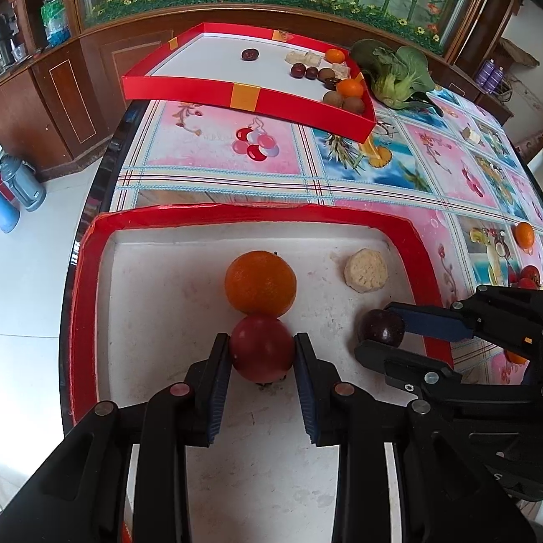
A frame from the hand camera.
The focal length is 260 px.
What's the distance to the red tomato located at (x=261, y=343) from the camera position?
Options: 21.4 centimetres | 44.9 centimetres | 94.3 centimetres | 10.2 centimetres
10.2 centimetres
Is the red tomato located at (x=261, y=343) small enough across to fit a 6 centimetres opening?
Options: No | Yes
Yes
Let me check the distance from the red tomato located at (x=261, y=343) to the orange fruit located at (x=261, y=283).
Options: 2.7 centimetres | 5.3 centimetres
2.7 centimetres
